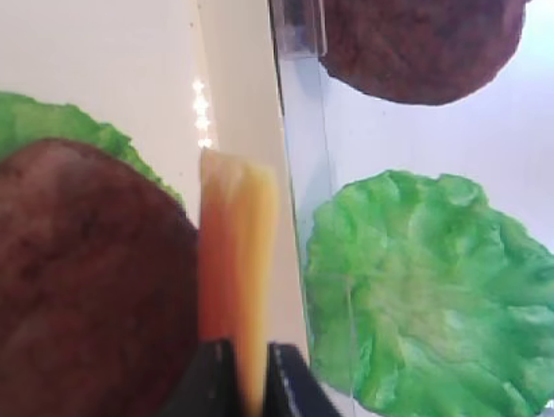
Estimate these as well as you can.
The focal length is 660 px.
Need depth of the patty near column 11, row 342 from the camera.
Somewhere near 0.132 m.
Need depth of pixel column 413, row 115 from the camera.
Somewhere near 0.387 m.
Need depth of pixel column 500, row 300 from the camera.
Somewhere near 0.266 m.
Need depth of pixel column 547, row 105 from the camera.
Somewhere near 0.598 m.
